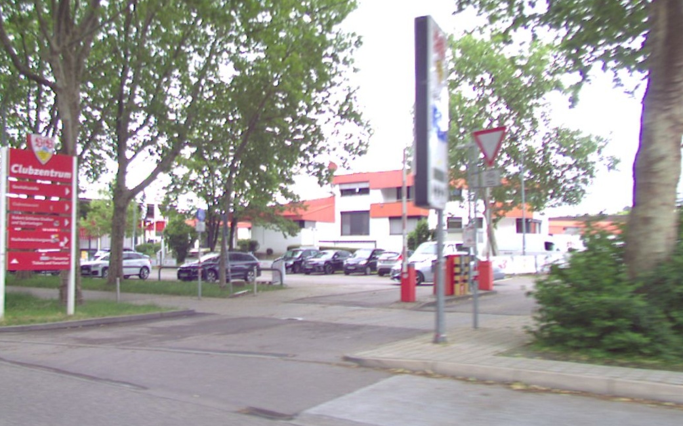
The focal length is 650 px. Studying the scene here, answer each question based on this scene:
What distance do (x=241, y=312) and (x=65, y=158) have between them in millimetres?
6173

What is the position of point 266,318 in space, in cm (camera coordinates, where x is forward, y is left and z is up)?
(1587, 186, -252)

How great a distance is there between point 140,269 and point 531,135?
961 inches

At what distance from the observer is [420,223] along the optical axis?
180ft

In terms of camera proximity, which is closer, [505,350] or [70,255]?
[505,350]

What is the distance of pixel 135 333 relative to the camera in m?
12.4

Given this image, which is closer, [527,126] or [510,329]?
[510,329]

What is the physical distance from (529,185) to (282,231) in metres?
23.1

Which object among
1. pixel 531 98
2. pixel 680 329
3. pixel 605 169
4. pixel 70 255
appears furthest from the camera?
pixel 605 169

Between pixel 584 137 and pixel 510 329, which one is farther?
pixel 584 137

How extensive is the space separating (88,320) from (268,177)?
13458 millimetres

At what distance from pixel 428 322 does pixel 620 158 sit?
2687 centimetres

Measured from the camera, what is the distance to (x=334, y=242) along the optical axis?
193 ft

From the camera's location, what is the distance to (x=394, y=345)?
34.1 ft

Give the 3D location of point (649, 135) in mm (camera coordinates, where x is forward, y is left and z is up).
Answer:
(9594, -4117, 1012)

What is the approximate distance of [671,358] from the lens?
28.8 ft

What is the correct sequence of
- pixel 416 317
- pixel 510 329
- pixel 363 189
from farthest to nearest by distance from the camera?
1. pixel 363 189
2. pixel 416 317
3. pixel 510 329

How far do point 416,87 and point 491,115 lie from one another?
95.4 ft

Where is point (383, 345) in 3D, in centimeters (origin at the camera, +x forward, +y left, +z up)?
(1106, -67, -215)

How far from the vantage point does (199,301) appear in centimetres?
2100

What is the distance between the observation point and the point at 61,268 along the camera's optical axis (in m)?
14.1

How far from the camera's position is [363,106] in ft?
79.8

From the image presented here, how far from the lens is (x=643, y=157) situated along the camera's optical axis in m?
9.68
